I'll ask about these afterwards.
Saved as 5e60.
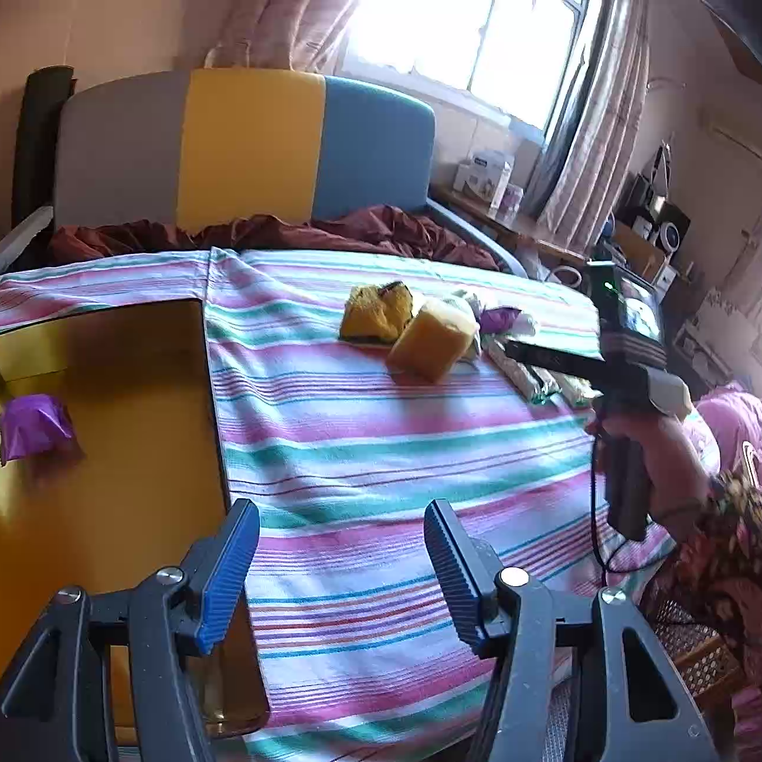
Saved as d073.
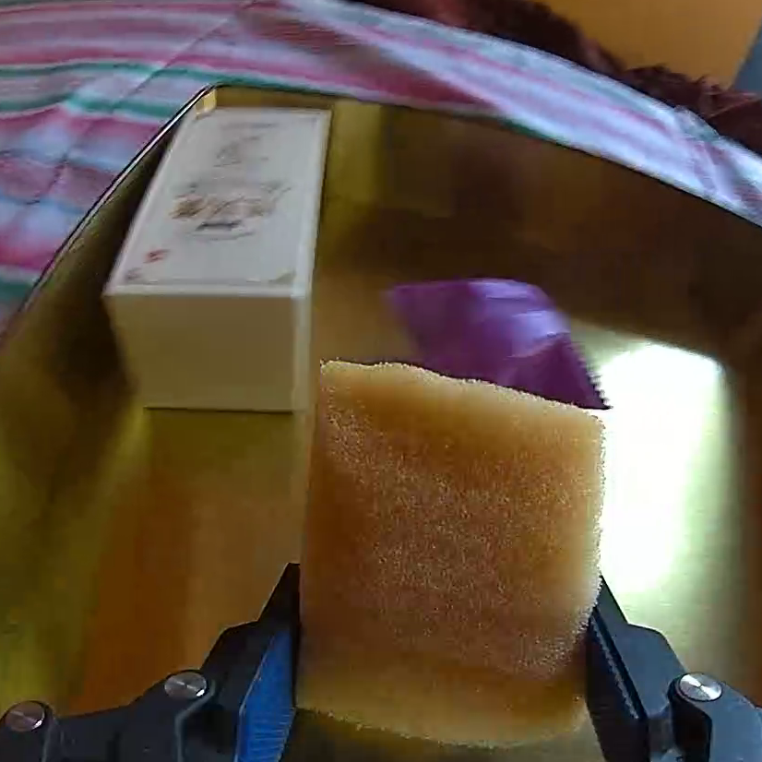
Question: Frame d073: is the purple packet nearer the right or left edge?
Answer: right

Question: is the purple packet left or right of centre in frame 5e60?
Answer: left

